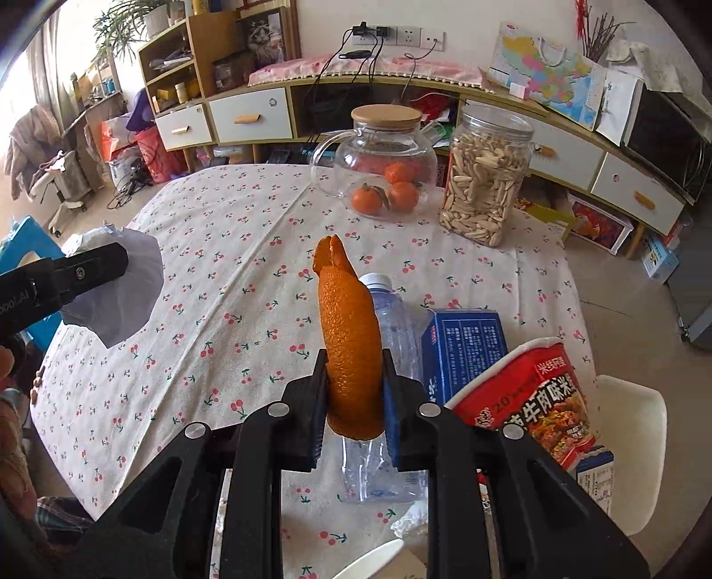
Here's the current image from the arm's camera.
lens-to-spot at pixel column 586, row 276 distance ... 67 centimeters
Euclidean distance the spot at pixel column 421, row 279 to the spot at pixel column 586, row 276 ... 80 centimeters
farther object (the spot at pixel column 212, row 115 | the spot at pixel column 342, row 158) ... The spot at pixel column 212, row 115
camera range to the spot at pixel column 491, row 194 ... 27 centimeters
the spot at pixel column 558, row 447 vs the spot at pixel column 264, row 355 nearer ... The spot at pixel column 558, row 447
the spot at pixel column 421, row 279 camera distance ... 28 centimeters
direct distance the spot at pixel column 558, row 447–the spot at pixel column 264, row 355 ... 24 centimeters
